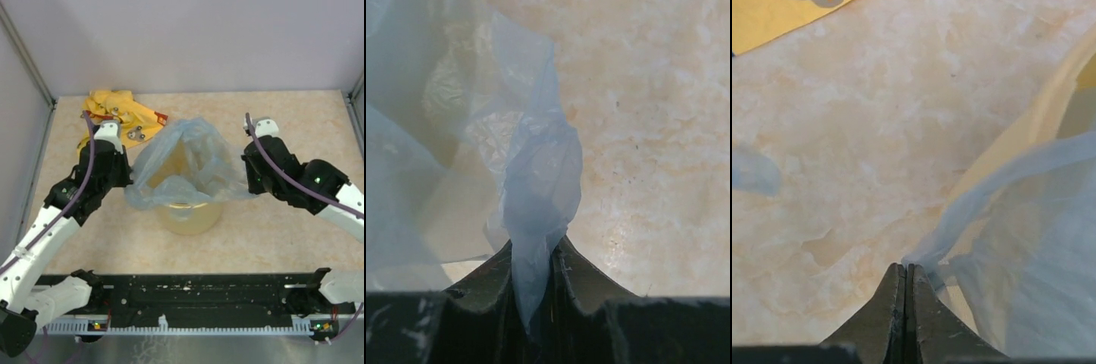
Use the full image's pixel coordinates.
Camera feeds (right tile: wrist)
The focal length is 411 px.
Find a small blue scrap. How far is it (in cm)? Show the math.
Pixel: (746, 173)
Opposite edges: (743, 191), (754, 148)
Size in pixels = √((754 − 743)² + (191 − 148)²) = 44 px
Real size ≈ 3.8 cm
Depth = focal length × real size / size in pixels = 411 × 3.8 / 44 = 35.5 cm
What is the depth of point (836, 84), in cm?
37.3
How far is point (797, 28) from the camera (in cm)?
37.2
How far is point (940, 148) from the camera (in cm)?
38.1
